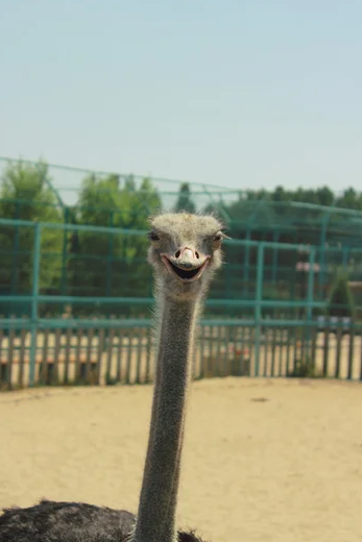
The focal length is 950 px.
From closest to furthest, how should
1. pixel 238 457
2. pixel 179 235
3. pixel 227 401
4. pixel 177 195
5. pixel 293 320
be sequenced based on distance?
1. pixel 179 235
2. pixel 238 457
3. pixel 227 401
4. pixel 293 320
5. pixel 177 195

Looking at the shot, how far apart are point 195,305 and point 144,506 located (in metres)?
0.63

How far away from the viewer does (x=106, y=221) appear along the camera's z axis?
1910 cm

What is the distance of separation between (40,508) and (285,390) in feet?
27.9

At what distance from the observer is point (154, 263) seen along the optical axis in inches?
119

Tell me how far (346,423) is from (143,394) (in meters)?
2.50

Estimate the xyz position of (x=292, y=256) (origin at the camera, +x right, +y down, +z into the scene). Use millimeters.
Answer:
(2474, -312, 20959)

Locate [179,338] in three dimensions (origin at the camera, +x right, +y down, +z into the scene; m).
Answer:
(0.00, 0.20, 2.85)

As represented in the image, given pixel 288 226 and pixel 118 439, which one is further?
pixel 288 226

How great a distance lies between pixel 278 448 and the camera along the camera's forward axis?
7819 millimetres

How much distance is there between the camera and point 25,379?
36.9 feet

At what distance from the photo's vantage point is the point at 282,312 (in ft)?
65.7

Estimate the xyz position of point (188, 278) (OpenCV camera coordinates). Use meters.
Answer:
(0.02, 0.02, 2.64)

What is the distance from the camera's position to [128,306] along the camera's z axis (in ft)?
58.9

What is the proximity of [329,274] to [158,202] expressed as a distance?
7585mm

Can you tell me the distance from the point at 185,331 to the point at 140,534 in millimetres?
607

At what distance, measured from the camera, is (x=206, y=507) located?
18.9ft

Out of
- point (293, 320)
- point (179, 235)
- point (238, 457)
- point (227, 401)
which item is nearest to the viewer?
point (179, 235)

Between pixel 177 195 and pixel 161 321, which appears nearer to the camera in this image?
pixel 161 321

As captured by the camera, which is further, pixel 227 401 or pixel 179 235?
pixel 227 401

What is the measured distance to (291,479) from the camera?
6655 mm

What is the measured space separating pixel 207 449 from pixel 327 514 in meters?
1.98

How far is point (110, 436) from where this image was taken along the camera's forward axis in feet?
26.4
